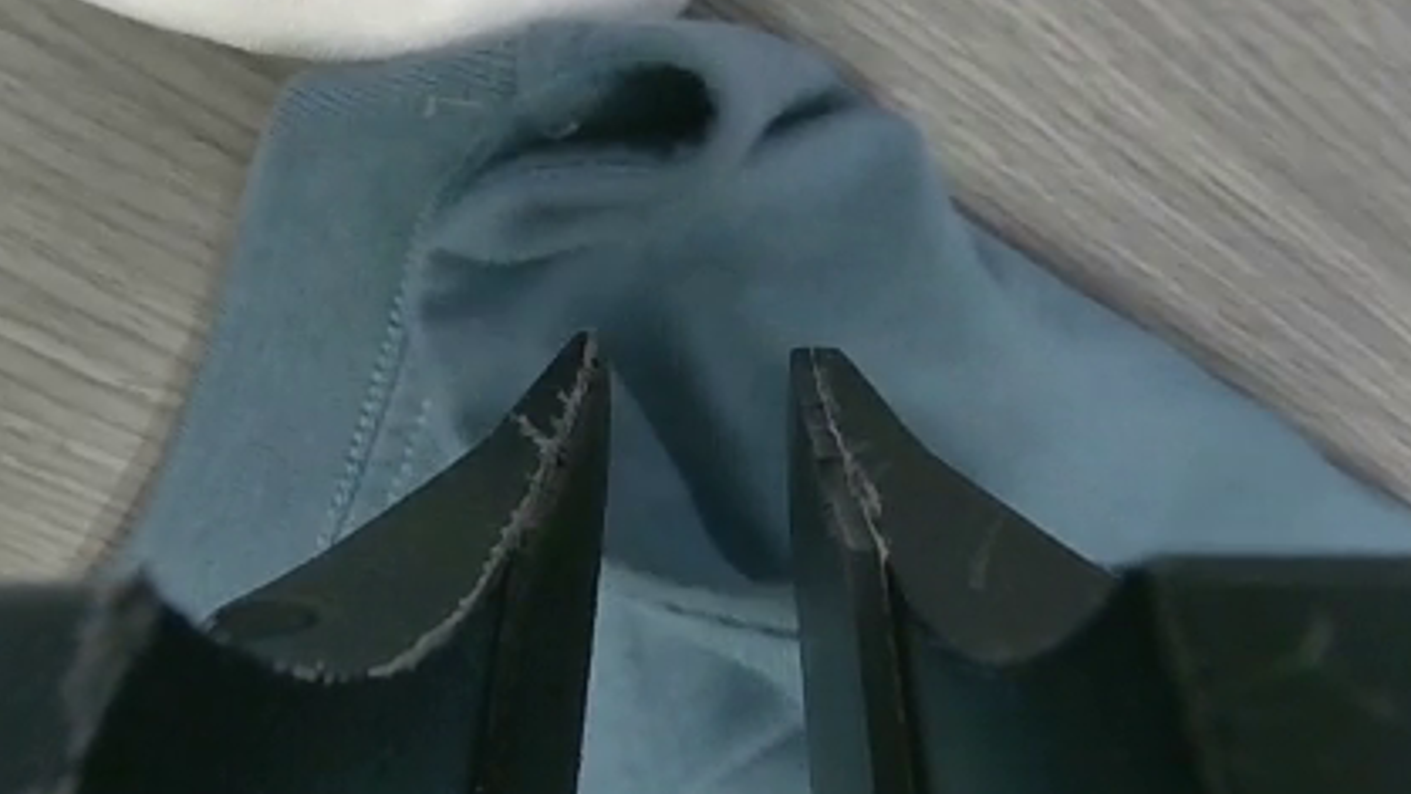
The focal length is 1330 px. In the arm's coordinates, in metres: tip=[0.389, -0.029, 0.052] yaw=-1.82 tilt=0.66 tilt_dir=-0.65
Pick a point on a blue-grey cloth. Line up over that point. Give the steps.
Blue-grey cloth: at (683, 194)
Where the gripper would land: (664, 309)
Gap right in the image ≈ 0.001 m
Gap up in the image ≈ 0.016 m
Image right, in the arm's axes = (cos(yaw), sin(yaw)) = (cos(-1.82), sin(-1.82)) = (-0.247, -0.969)
Image up, in the arm's axes = (-sin(yaw), cos(yaw)) = (0.969, -0.247)
Move = gap right × image right + gap up × image up = 0.001 × (-0.247, -0.969) + 0.016 × (0.969, -0.247) = (0.015, -0.005) m
Target = tip + move = (0.389, -0.029) + (0.015, -0.005) = (0.404, -0.034) m
Length of the move = √(0.015² + (-0.005)²) = 0.016 m
Lined up before the move (within 0.02 m)? 0.016 < 0.02, so yes
